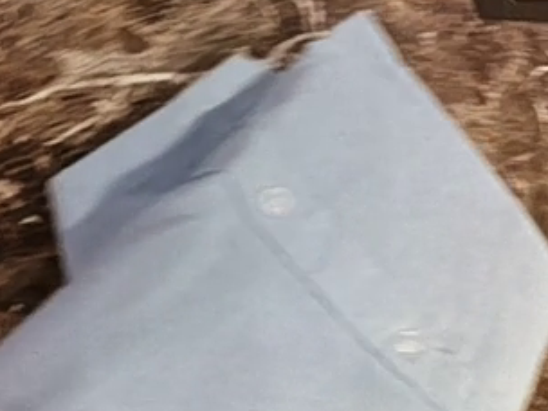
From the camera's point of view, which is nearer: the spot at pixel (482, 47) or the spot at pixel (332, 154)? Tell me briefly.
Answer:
It looks like the spot at pixel (332, 154) is nearer.
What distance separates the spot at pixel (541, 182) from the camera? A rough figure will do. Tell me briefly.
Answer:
Close to 16 in.
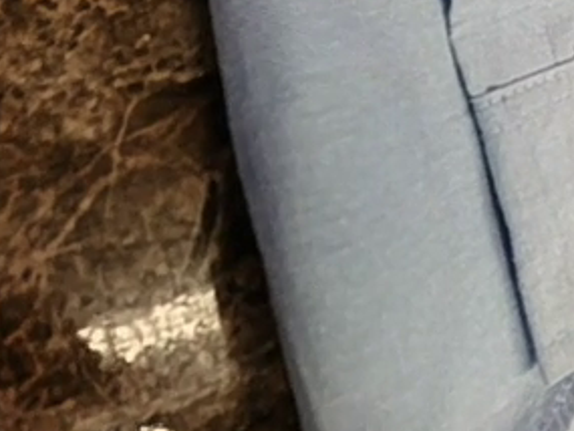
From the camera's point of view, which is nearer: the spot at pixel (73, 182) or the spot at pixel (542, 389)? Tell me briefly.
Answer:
It looks like the spot at pixel (73, 182) is nearer.
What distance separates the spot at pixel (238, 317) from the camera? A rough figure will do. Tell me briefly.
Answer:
Close to 4 in.
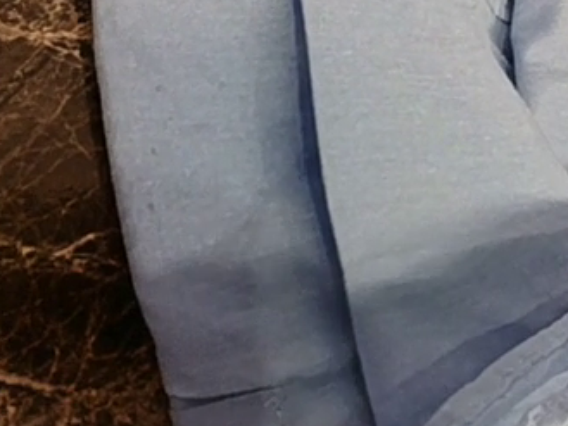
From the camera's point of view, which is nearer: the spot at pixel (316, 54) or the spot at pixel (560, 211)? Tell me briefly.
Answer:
It looks like the spot at pixel (316, 54) is nearer.
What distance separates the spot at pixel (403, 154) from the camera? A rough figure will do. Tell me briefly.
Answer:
Close to 5 in.
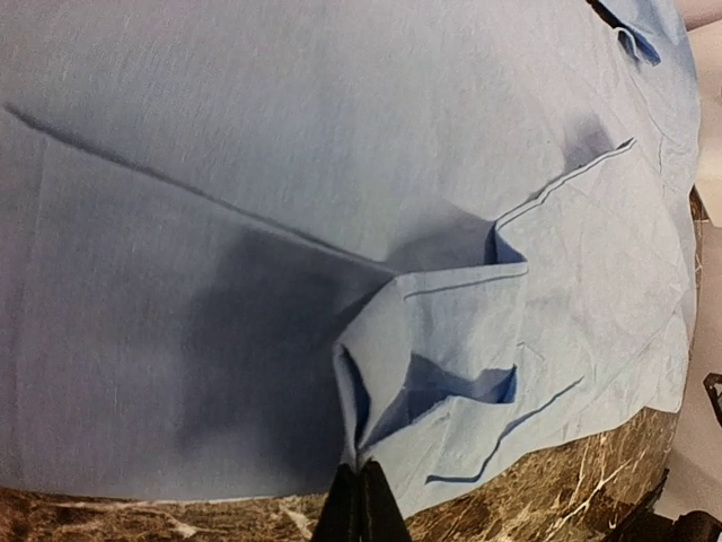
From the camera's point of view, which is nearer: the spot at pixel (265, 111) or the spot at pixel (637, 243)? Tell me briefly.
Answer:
It looks like the spot at pixel (265, 111) is nearer.
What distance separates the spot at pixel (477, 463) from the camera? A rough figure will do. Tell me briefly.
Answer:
Close to 7 in.
